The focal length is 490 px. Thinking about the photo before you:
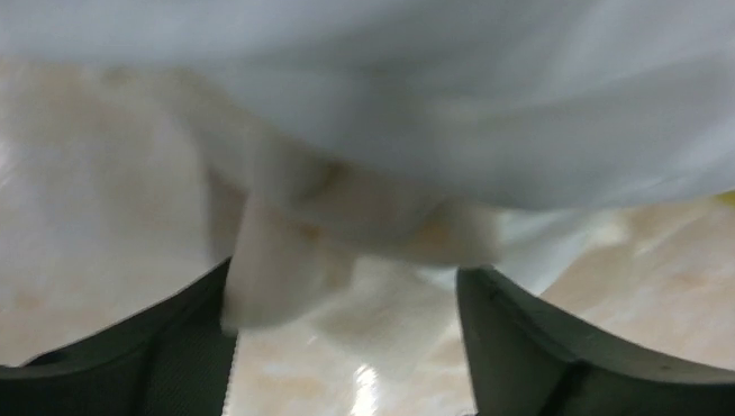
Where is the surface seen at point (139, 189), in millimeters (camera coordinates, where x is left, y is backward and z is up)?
(63, -131, 5)

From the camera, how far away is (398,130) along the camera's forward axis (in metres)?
0.14

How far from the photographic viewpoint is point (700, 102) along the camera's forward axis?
0.16 meters

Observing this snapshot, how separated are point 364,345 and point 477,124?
0.09 meters

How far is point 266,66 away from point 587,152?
0.335 feet

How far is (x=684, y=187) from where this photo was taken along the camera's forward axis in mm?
173

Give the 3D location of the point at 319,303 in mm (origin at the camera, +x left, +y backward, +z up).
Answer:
(16, -157, -31)

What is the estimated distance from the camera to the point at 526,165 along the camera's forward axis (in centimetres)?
15.3

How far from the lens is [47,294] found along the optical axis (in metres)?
0.14

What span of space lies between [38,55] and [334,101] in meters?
0.07

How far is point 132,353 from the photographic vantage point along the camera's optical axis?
0.246ft

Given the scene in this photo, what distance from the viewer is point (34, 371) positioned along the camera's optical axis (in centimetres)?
6.3

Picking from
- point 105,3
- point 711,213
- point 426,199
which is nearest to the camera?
point 105,3

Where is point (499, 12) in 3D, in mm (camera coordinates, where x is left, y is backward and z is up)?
(-36, -133, 53)

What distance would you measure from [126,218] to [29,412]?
0.09 meters

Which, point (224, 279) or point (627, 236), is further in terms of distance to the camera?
point (627, 236)

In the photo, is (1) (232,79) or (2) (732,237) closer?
(1) (232,79)

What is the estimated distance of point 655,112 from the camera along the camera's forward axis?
6.18 inches

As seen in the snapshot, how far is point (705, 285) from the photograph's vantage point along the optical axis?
0.736 ft

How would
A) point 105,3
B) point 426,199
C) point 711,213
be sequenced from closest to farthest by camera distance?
point 105,3 → point 426,199 → point 711,213

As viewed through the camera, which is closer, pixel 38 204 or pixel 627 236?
pixel 38 204

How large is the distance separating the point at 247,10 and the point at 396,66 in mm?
43

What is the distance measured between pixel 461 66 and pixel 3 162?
12.4 cm
